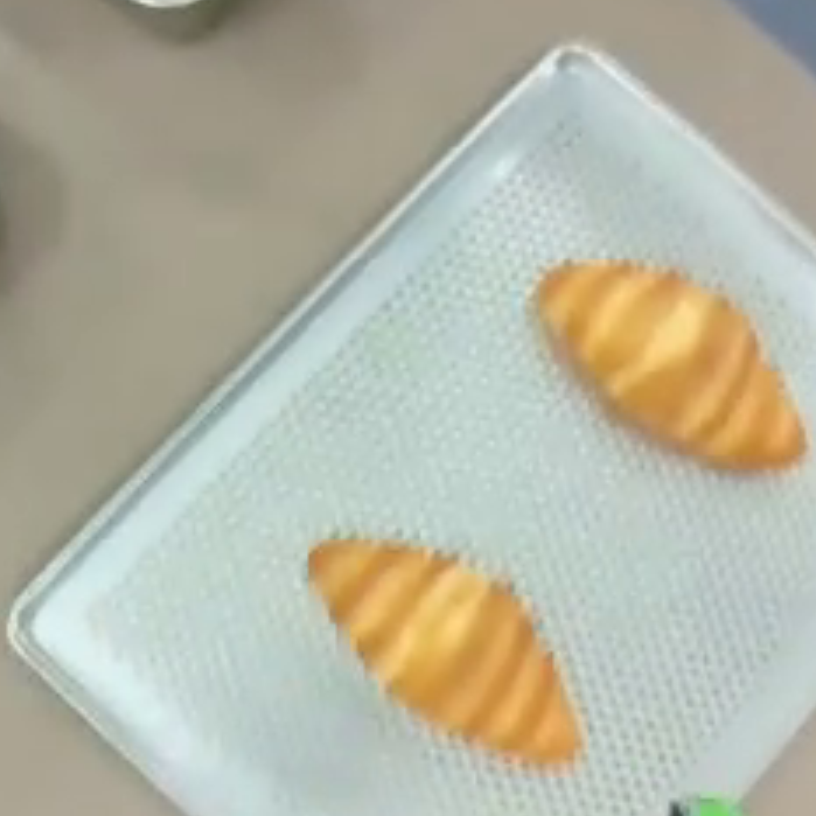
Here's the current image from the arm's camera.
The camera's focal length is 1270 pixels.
**Question:** If the croissant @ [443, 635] and the perforated tray @ [702, 600] were each packed in a box cut exactly to size, which box would the perforated tray @ [702, 600] go into, the smaller box or the bigger box?
**Answer:** the bigger box

**Question:** If a lid made to fit the perforated tray @ [702, 600] were put over the croissant, would it be too small?
**Answer:** no

